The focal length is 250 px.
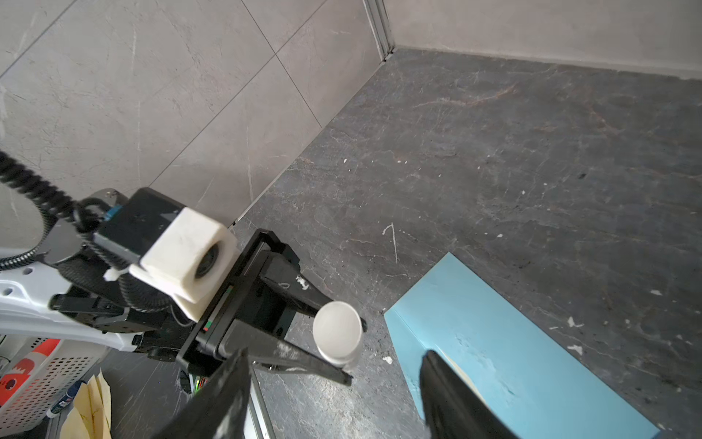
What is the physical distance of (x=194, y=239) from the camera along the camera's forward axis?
0.11 meters

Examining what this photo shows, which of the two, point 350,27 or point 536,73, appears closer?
point 536,73

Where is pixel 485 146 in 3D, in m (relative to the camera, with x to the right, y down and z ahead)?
(0.246, -0.113, 0.403)

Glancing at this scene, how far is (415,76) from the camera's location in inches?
22.66

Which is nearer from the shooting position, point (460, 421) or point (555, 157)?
point (460, 421)

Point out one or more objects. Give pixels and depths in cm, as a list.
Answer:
- envelope [532,342]: 26.7 cm

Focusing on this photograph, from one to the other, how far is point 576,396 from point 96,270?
1.393 ft

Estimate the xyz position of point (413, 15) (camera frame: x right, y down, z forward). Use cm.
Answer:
(18.9, -46.3, 59.3)

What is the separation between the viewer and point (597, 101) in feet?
1.15

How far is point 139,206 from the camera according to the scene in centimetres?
11.0

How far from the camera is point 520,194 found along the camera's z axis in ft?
1.13

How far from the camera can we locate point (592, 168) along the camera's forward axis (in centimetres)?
31.6

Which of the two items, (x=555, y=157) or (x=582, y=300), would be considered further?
(x=555, y=157)

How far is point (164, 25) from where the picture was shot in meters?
0.47

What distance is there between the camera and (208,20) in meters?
0.50

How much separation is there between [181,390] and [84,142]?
49.7 centimetres

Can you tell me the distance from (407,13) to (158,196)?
72.4cm

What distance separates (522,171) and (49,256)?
514mm
